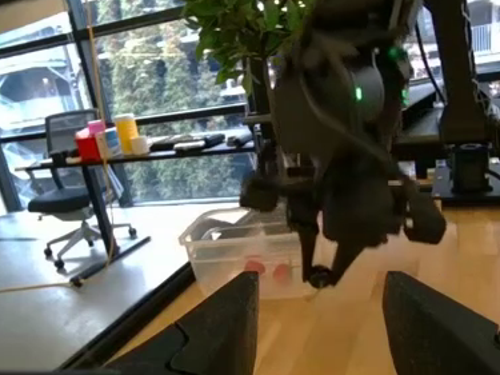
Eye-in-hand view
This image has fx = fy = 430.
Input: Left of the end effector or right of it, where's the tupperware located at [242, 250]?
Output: left
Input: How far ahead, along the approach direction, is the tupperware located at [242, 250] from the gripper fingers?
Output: roughly 31.5 cm
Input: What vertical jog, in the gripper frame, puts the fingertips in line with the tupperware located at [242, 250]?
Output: down by 13.1 cm
